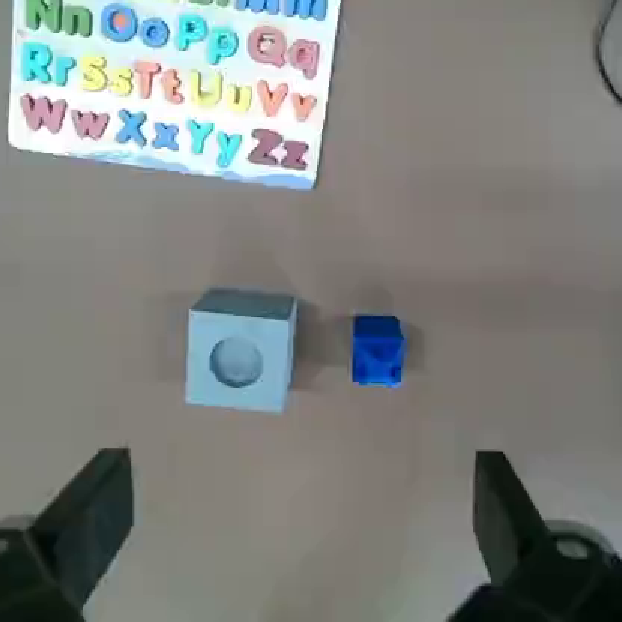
- camera depth of the block at (239, 329) (inches): 20.7
- the block at (239, 329) lateral side: left
